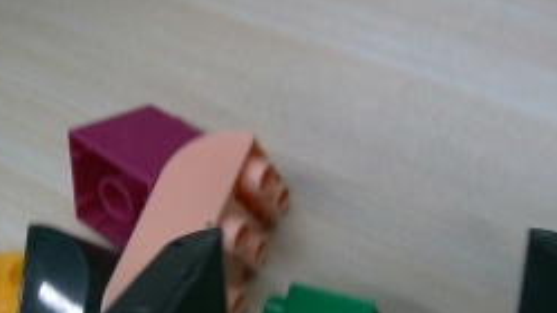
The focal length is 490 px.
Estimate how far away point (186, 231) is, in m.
0.116
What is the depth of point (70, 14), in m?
0.183
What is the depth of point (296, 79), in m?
0.160
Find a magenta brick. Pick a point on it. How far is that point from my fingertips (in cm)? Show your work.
Where the fingertips would meet: pixel (370, 256), depth ≈ 11.2 cm
Magenta brick: pixel (124, 146), depth ≈ 12.9 cm
Ahead = object depth - fingertip depth = 12.9 - 11.2 = 1.7 cm
Right of the fingertips ≈ -6.4 cm
Down from the fingertips ≈ -2.8 cm
Total distance = sqrt(ahead^2 + right^2 + down^2) = sqrt(1.7^2 + (-6.4)^2 + (-2.8)^2) = 7.2 cm
